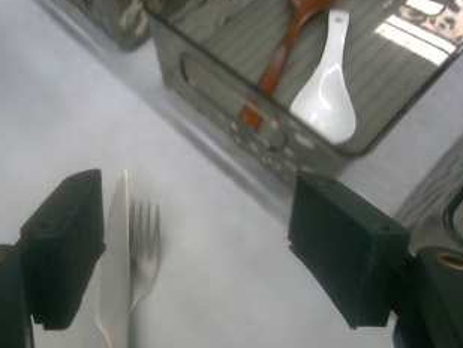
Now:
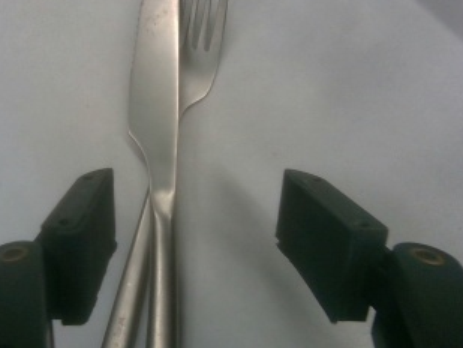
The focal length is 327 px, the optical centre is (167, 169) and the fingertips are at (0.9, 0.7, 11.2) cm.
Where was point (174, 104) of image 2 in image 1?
[126, 294]
